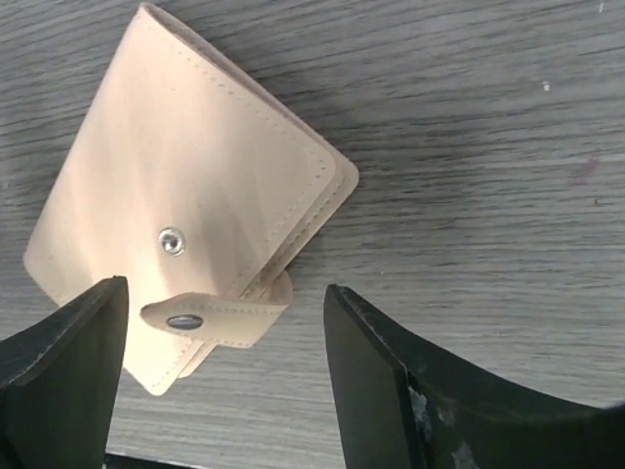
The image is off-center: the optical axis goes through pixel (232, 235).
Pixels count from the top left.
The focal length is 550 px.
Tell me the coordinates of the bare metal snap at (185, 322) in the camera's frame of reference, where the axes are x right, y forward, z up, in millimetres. -13, 150, -23
